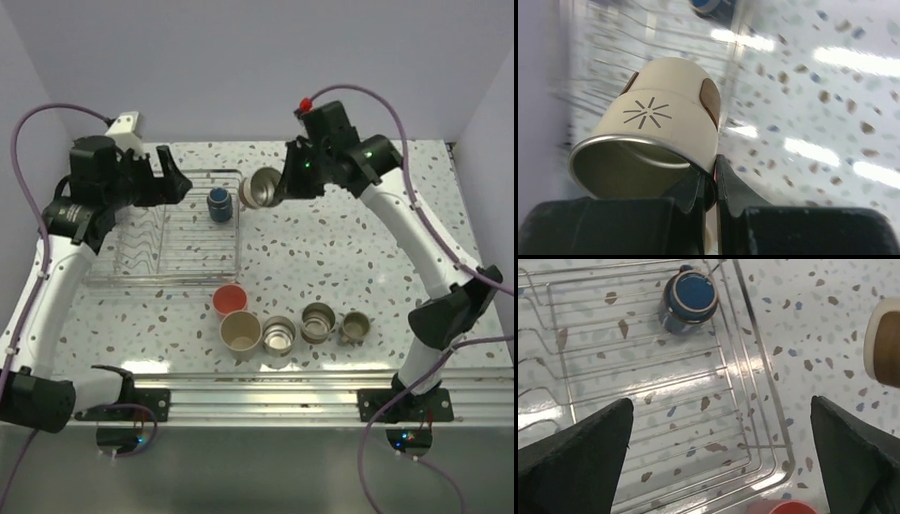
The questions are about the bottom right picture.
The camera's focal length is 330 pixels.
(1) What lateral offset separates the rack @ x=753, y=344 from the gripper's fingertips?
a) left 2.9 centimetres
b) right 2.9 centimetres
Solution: b
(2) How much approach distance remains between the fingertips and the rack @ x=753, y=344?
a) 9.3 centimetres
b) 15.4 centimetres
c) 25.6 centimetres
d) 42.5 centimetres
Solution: c
